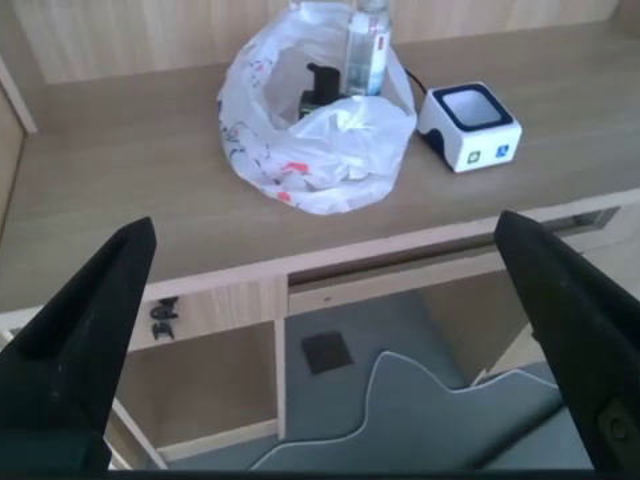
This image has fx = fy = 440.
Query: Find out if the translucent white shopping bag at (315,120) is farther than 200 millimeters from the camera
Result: Yes
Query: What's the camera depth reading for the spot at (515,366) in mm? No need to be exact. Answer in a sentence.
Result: The depth is 1053 millimeters.
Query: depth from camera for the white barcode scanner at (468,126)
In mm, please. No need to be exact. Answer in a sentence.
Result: Its depth is about 576 millimeters.
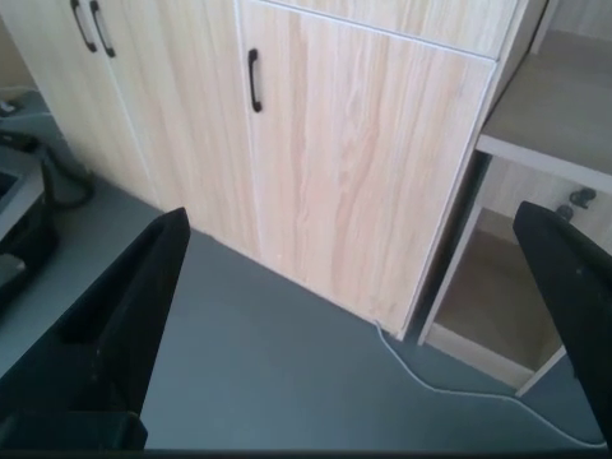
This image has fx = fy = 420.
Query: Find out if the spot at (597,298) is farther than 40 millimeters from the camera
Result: Yes
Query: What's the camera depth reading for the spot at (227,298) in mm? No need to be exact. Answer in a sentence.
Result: The depth is 1199 millimeters.
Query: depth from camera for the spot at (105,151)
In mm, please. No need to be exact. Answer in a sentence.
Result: Its depth is about 1281 millimeters.
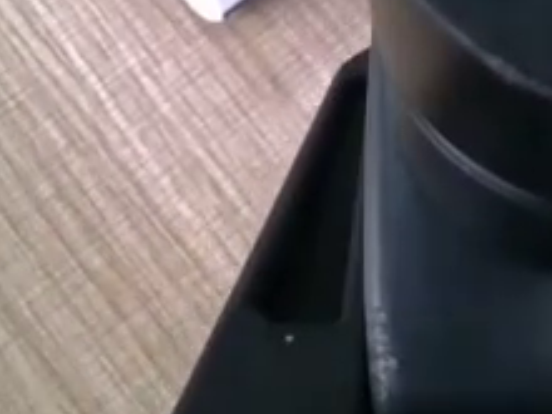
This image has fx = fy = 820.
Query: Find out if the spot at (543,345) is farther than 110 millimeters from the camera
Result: No
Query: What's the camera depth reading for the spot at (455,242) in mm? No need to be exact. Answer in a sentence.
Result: The depth is 68 millimeters.
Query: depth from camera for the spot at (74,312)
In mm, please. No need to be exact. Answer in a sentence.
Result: Its depth is about 181 millimeters.
